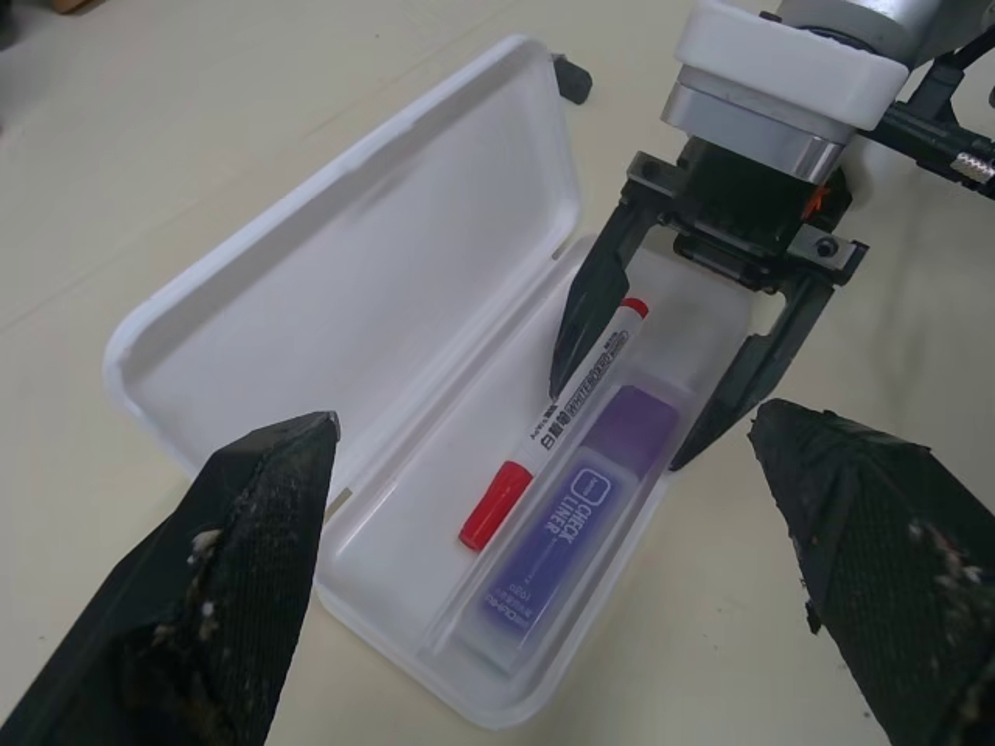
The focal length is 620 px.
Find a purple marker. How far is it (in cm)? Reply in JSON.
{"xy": [619, 451], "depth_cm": 22.6}
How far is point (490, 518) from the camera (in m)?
0.214
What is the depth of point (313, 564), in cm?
9.2
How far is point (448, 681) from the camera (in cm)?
18.7
